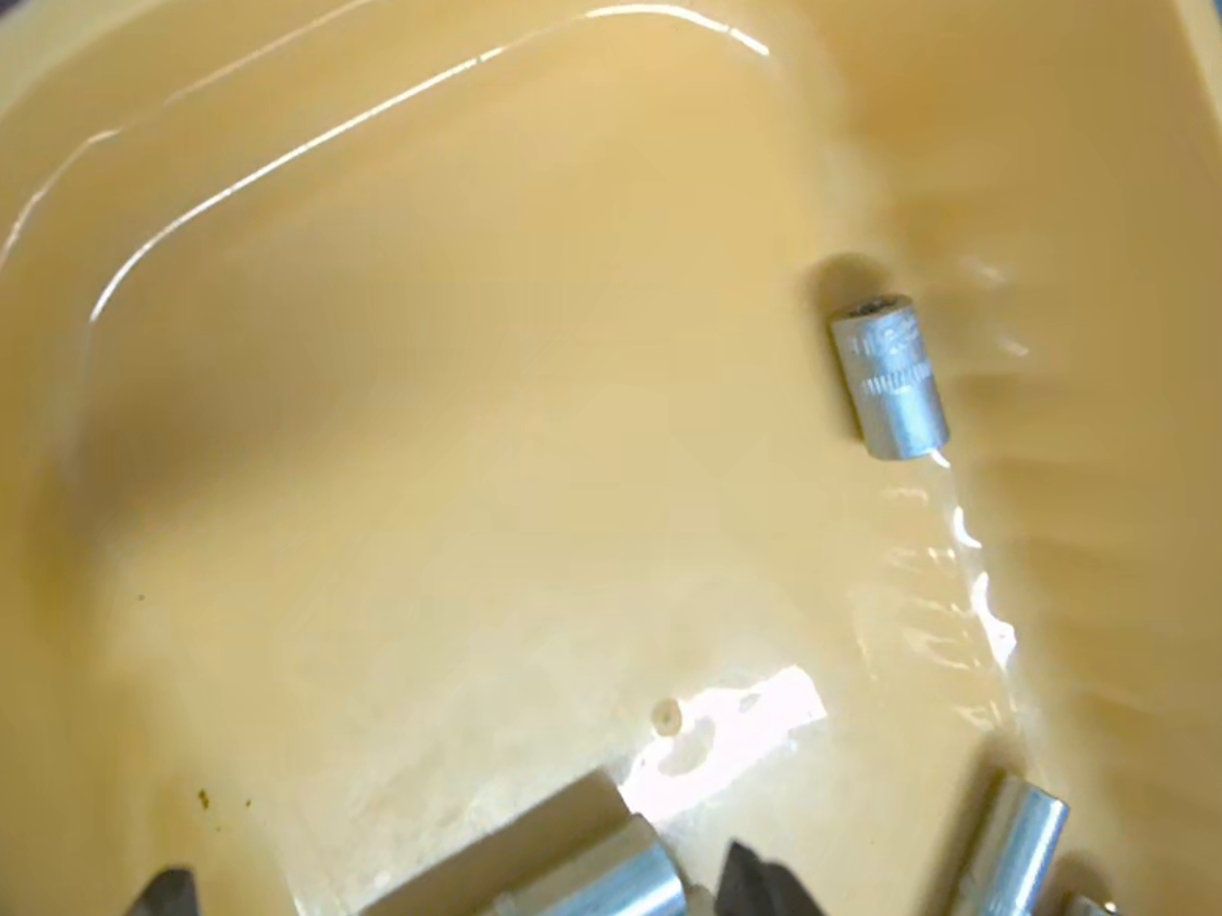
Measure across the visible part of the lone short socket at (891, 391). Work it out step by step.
True size ~ 2.6 cm
Edge pixels: (868, 304), (909, 460)
Size in the image = sqrt((909 - 868)**2 + (460 - 304)**2) = 161 px
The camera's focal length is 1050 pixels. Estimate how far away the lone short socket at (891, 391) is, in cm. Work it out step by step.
Depth = focal length * true size / size in the image = 1050 * 2.6 / 161 = 17.0 cm
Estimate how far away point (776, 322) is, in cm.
18.3
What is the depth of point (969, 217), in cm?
17.1
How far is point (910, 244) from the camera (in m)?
0.183
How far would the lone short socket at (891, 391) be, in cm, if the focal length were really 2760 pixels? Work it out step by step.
Depth = focal length * true size / size in the image = 2760 * 2.6 / 161 = 44.6 cm
